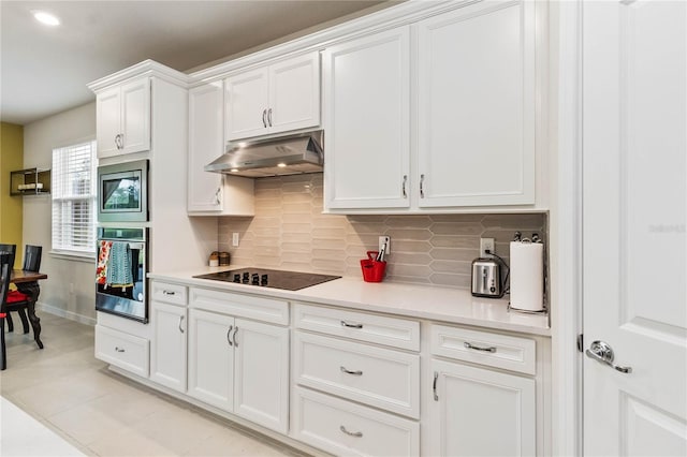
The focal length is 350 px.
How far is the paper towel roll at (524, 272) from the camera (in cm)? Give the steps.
Edges: (527, 240), (527, 311)
True span ≈ 31.2 cm
Span in pixels = 311 − 240 = 71 px
Distance = focal length × true span / span in pixels = 350 × 31.2 / 71 = 153.8 cm
